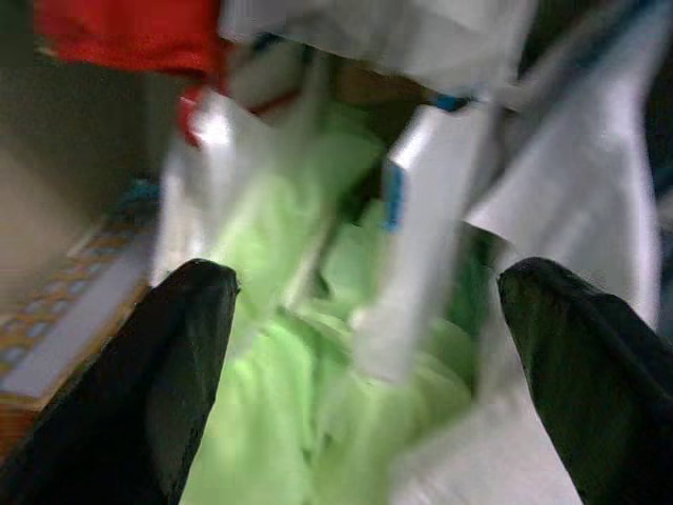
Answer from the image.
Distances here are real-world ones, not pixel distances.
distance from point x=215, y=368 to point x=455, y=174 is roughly twenty-six centimetres
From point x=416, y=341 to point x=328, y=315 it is nine centimetres.
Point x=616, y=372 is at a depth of six centimetres.
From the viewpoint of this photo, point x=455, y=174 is thirty-one centimetres away.
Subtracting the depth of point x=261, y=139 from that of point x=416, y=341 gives nine centimetres.
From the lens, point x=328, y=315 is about thirty-four centimetres away.
